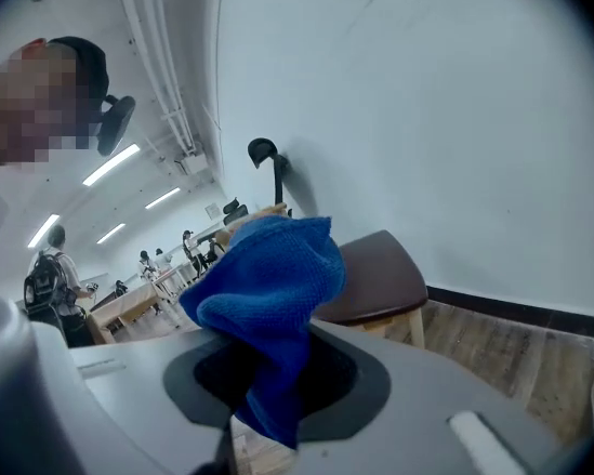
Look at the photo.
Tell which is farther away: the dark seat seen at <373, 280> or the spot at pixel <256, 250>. dark seat seen at <373, 280>
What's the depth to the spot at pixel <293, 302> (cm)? 7.6
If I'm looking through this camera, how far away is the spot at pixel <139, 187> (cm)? 340.1
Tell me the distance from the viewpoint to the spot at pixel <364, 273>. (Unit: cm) 39.8
